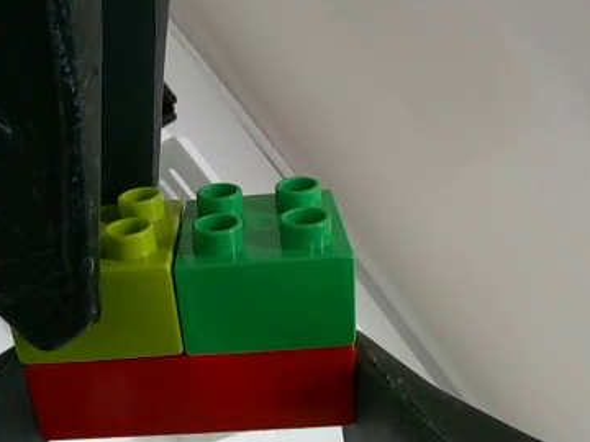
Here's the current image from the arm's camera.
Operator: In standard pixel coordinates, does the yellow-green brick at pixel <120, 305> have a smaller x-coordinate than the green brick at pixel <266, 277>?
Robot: yes
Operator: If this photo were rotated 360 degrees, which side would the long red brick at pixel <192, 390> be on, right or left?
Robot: left
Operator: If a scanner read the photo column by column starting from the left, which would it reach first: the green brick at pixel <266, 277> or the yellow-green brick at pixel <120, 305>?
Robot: the yellow-green brick
